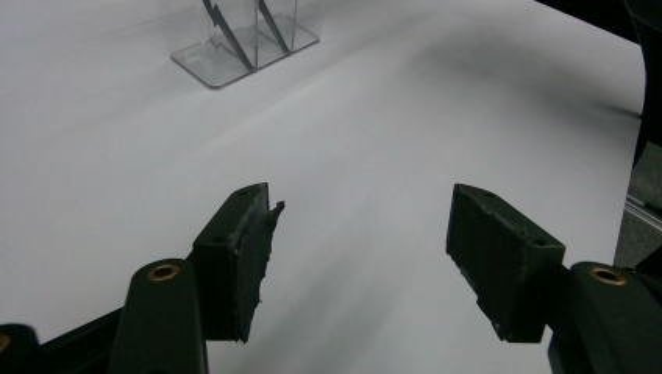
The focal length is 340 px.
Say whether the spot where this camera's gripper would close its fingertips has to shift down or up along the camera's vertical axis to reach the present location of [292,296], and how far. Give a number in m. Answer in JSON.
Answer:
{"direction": "down", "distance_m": 0.050}

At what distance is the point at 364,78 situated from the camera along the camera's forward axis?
299mm

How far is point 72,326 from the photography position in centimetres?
15.2

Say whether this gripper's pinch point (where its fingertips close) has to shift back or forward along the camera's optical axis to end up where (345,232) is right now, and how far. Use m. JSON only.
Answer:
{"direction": "forward", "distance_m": 0.091}

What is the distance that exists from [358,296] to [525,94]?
273 millimetres

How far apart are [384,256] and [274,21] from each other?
0.19m

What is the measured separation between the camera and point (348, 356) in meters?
0.16

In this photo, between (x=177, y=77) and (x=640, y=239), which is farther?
(x=640, y=239)

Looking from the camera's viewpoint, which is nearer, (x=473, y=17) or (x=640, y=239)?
(x=473, y=17)

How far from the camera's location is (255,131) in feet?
0.79

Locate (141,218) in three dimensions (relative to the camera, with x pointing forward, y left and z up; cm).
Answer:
(18.8, 10.6, -1.8)

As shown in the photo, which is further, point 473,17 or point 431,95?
point 473,17

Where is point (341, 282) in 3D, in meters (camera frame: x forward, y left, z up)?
(0.185, -0.005, -0.052)

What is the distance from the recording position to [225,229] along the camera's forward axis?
74 mm

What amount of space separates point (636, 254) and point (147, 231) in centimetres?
139.8

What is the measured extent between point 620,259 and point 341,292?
1253mm

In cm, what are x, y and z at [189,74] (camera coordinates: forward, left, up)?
(26.4, 11.1, 8.9)

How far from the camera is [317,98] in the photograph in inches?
10.73

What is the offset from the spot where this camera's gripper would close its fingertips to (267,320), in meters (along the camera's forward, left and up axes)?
(0.054, 0.041, -0.059)

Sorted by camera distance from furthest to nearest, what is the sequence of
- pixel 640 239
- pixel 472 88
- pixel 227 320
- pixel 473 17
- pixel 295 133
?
pixel 640 239 > pixel 473 17 > pixel 472 88 > pixel 295 133 > pixel 227 320

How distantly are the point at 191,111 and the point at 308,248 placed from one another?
13.4 cm

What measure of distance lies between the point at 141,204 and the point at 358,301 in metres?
0.13

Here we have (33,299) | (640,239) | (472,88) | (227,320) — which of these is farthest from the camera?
(640,239)

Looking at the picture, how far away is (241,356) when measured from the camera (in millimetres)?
156

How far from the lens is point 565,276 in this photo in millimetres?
67

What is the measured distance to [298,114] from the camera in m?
0.26

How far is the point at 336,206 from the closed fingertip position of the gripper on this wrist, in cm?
10.1
